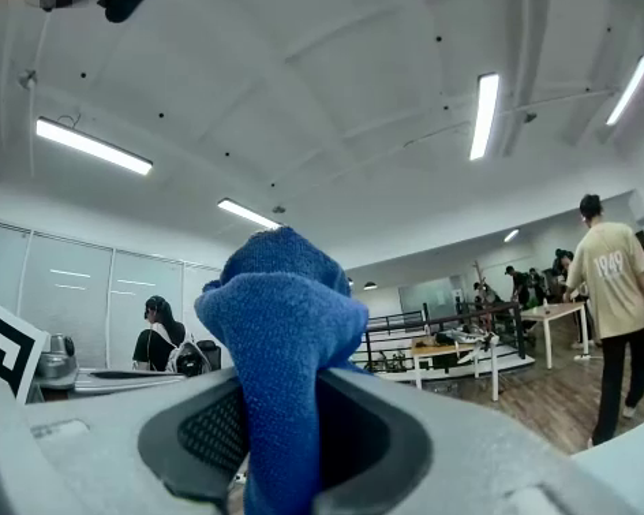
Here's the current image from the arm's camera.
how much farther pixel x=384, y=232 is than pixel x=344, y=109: 4.9 feet
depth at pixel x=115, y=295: 5.6 feet
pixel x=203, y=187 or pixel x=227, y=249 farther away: Pixel x=227, y=249
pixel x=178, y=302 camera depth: 8.1 feet
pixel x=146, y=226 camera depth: 7.5 feet
